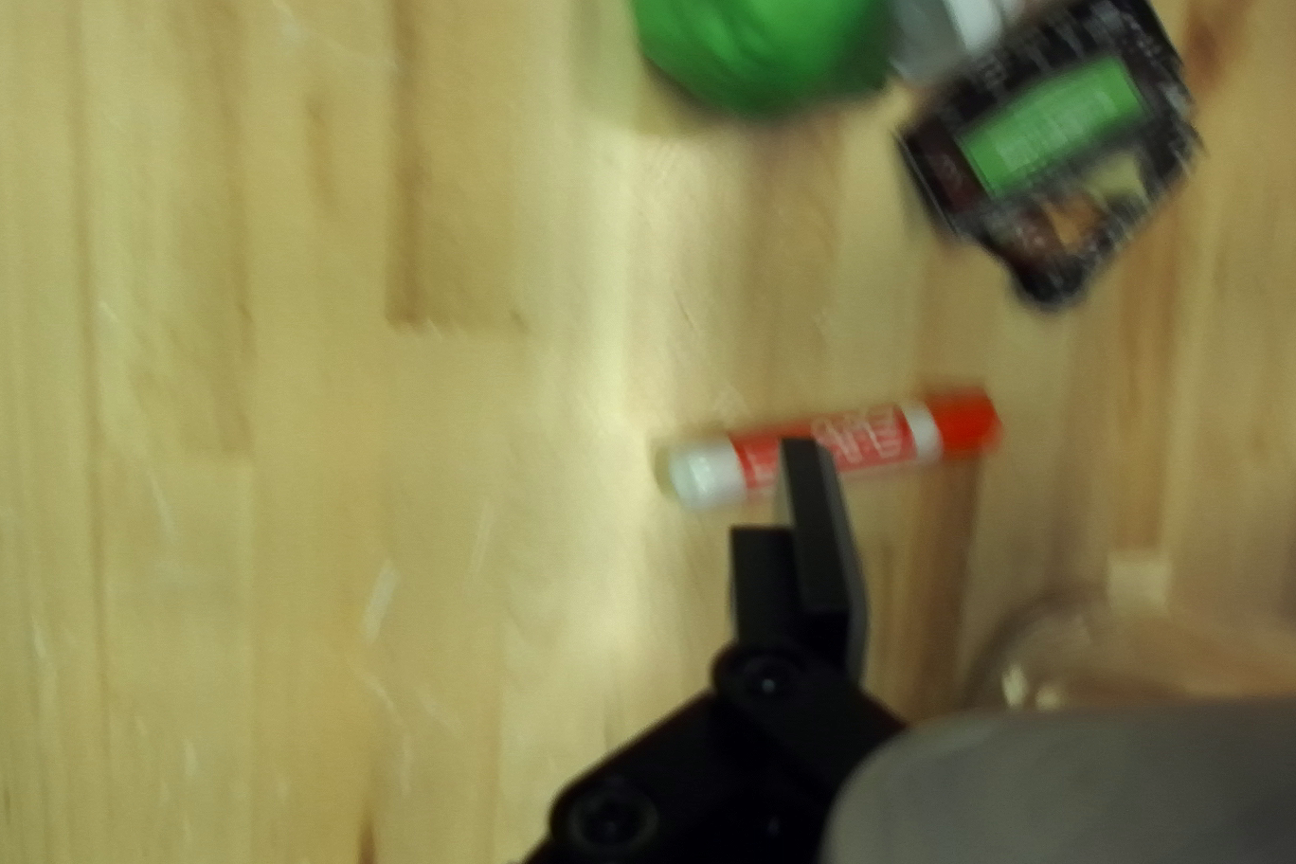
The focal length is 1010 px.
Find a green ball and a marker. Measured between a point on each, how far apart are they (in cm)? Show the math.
Green ball: pixel (766, 55), depth: about 24.7 cm
Marker: pixel (893, 435), depth: about 33.3 cm
Offset in the image plane: about 10.0 cm
Depth offset = 33.3 - 24.7 = 8.6 cm
Total distance = sqrt(offset in the image plane^2 + depth offset^2) = sqrt(10.0^2 + 8.6^2) = 13.2 cm
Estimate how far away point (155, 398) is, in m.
0.256
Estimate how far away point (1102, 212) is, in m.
0.346
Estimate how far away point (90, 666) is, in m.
0.261
